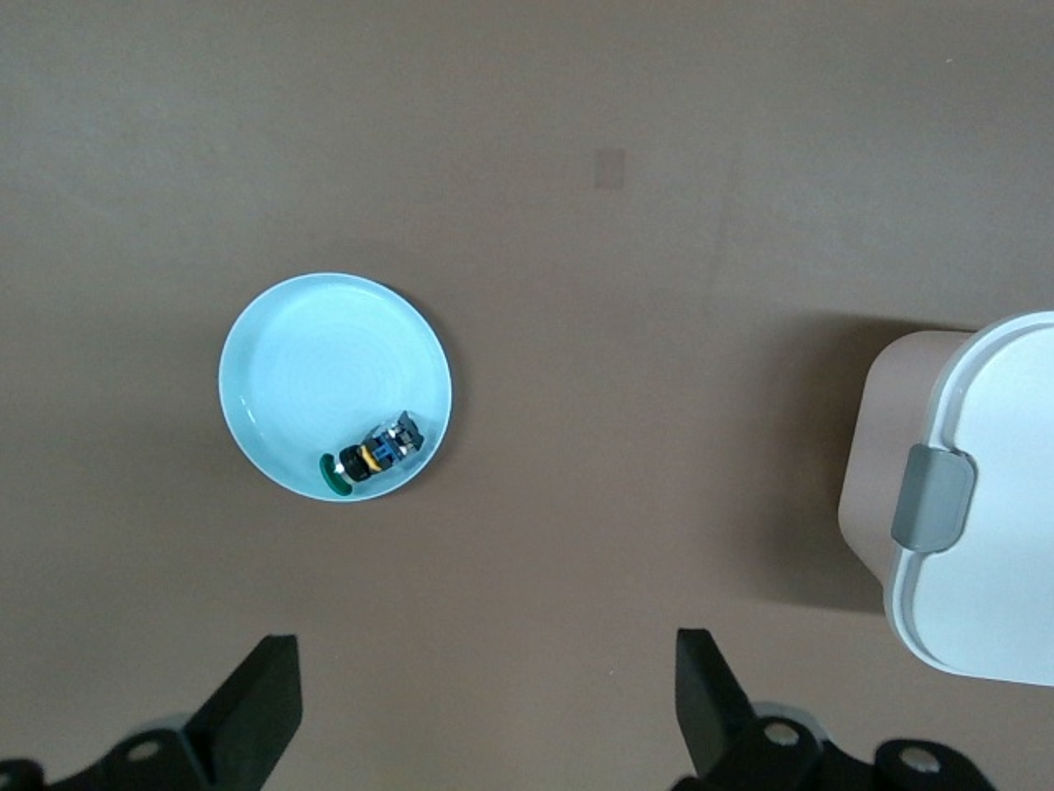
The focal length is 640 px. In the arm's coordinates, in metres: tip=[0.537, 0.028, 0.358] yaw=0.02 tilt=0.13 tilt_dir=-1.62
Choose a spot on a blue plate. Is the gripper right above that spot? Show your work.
Blue plate: pixel (326, 355)
Going straight down, the gripper lands at: (523, 382)
Offset right in the image ~ -0.159 m
Offset up in the image ~ 0.026 m
Image right, in the arm's axes = (cos(yaw), sin(yaw)) = (cos(0.02), sin(0.02)) = (1.000, 0.020)
Image up, in the arm's axes = (-sin(yaw), cos(yaw)) = (-0.020, 1.000)
Move = offset right * image right + offset up * image up = -0.159 * (1.000, 0.020) + 0.026 * (-0.020, 1.000) = (-0.160, 0.023) m
New position = tip + move = (0.537, 0.028) + (-0.160, 0.023) = (0.377, 0.051) m
Length of the move = sqrt((-0.160)**2 + 0.023**2) = 0.162 m
Lined up (within 0.02 m)? 0.162 >= 0.02, so no
